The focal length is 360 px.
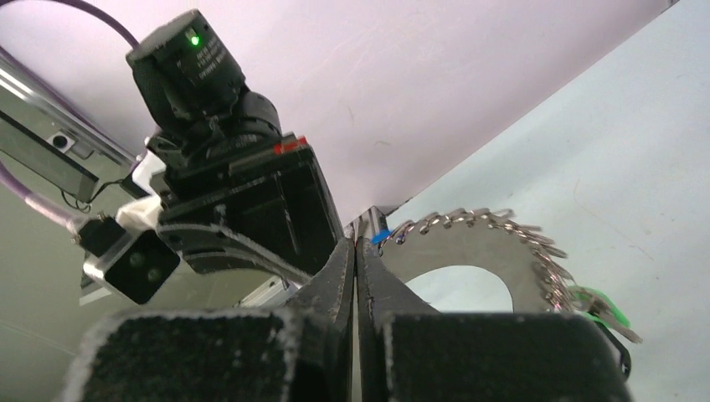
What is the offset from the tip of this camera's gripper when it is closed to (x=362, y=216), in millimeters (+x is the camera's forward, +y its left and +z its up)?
(744, -13, -17)

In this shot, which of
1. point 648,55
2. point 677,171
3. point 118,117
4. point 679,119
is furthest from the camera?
point 118,117

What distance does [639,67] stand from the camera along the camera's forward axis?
592 millimetres

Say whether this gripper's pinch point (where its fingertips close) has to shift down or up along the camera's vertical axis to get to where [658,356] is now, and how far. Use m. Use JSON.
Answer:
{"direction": "down", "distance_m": 0.131}

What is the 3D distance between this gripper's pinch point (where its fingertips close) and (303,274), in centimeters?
4.1

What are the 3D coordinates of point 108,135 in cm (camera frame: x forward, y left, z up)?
(73.6, 51.5, 13.9)

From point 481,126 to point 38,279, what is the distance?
1.585 meters

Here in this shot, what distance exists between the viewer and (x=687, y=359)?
12.89 inches

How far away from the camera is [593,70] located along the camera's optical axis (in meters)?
0.662

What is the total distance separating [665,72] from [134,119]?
94.0cm

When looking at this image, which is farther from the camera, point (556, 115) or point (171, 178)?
point (556, 115)

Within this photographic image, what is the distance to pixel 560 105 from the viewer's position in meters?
0.663

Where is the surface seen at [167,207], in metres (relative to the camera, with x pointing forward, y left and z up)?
(0.211, 0.112, -0.003)

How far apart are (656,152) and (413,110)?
42.4cm

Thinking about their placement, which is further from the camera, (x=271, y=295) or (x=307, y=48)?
(x=271, y=295)

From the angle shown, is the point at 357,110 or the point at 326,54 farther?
the point at 357,110

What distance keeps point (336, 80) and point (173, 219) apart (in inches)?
22.80

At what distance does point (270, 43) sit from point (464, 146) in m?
0.465

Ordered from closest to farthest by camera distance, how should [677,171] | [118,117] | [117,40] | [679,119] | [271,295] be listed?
[677,171] < [679,119] < [117,40] < [118,117] < [271,295]

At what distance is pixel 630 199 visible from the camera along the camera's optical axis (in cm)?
45.9

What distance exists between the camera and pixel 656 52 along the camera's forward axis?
585 mm

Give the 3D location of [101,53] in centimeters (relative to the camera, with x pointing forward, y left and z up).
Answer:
(64.8, 46.6, 27.2)

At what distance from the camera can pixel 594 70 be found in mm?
659

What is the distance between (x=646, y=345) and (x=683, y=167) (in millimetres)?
234

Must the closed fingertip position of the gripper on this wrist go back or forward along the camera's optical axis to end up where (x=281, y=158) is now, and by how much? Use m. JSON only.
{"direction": "forward", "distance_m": 0.055}

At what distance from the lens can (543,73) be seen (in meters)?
0.740

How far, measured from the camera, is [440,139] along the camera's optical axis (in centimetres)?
80.7
